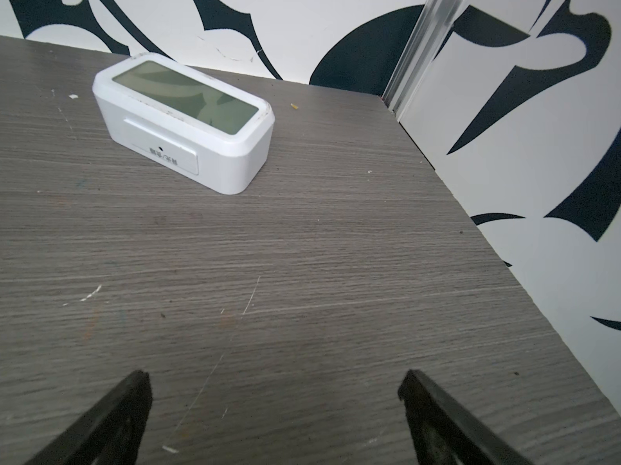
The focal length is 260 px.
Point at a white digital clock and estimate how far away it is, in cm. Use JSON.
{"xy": [176, 115], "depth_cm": 19.6}
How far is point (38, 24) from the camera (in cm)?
32.6
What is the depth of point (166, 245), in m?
0.18
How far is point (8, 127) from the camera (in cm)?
21.7
